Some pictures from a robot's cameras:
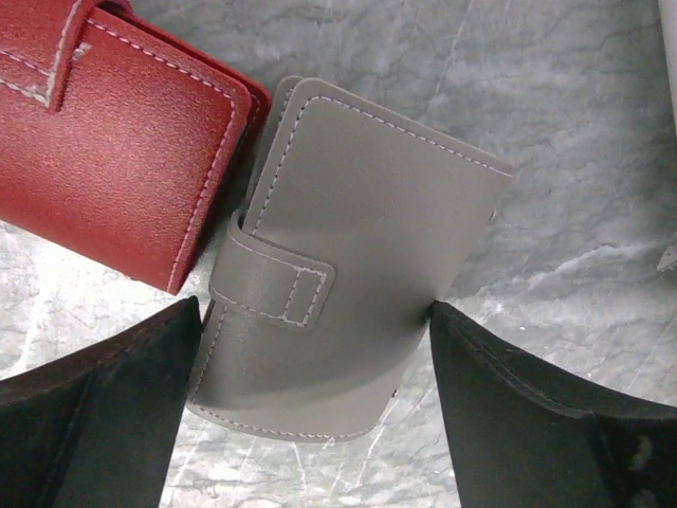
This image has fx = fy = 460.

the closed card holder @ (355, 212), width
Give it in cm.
6.6 cm
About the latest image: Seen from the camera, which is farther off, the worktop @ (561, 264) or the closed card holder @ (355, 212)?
The worktop
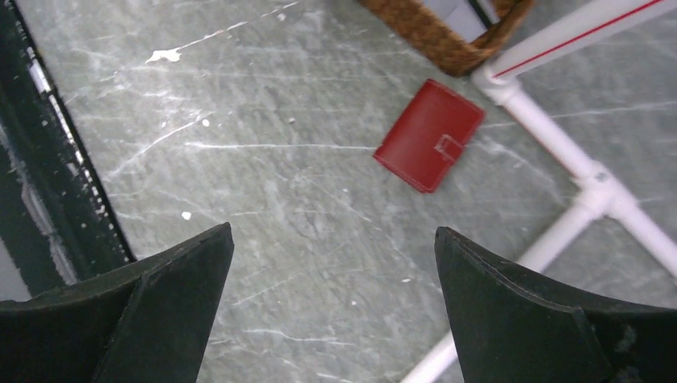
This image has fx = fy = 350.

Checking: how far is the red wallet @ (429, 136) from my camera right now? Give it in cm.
36.7 cm
